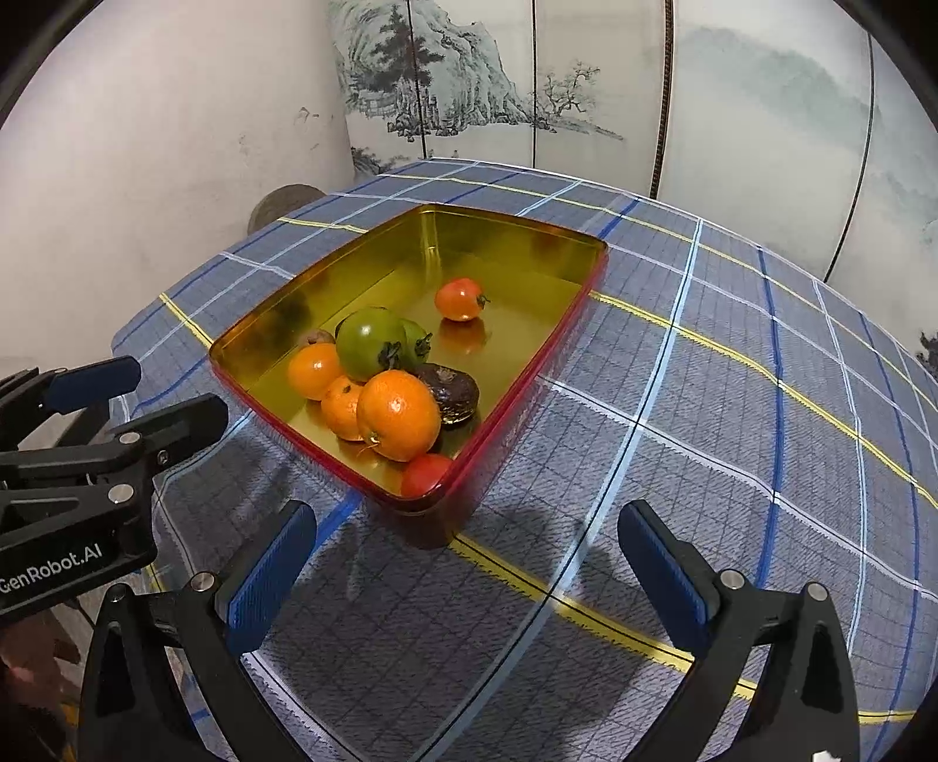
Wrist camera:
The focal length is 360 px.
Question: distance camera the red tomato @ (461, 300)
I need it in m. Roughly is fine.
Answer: 0.24 metres

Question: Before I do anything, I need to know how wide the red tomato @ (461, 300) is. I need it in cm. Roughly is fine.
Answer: 3 centimetres

